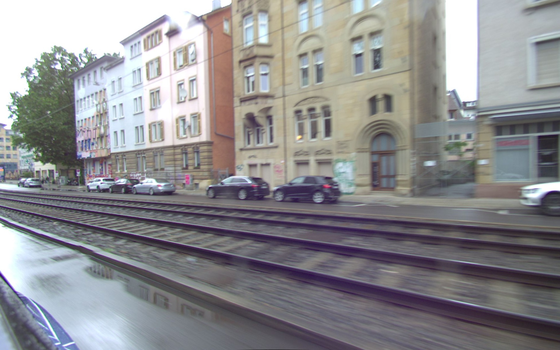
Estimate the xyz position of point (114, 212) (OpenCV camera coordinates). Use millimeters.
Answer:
(-5722, 1343, 10351)

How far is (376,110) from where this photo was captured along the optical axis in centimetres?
1873

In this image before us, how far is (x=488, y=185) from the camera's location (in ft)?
44.7

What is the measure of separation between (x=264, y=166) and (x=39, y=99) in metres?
42.9

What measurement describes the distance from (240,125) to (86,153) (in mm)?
34772

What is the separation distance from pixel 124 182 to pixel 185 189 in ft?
23.9

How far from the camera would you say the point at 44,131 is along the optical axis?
45.5 meters

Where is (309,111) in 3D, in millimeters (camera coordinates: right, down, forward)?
(2293, -4115, 19854)

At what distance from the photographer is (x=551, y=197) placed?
31.1 ft

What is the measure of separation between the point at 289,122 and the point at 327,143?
133 inches

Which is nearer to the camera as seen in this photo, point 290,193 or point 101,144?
point 290,193

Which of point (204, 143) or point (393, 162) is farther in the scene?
point (204, 143)

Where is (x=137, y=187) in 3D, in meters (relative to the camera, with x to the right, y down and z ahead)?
(-12.29, 1.20, 25.94)

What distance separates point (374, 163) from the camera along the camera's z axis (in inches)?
690

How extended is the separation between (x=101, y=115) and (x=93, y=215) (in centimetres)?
3900

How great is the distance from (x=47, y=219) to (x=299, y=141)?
1456 centimetres

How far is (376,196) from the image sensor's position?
1566 centimetres

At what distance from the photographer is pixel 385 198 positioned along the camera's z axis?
1496 centimetres

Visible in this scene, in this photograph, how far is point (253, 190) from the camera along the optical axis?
17696 millimetres

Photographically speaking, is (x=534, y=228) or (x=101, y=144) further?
(x=101, y=144)

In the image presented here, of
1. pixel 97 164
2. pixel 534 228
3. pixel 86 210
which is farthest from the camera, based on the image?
pixel 97 164

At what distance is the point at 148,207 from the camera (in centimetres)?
1154

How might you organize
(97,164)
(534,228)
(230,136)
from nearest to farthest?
(534,228) < (230,136) < (97,164)
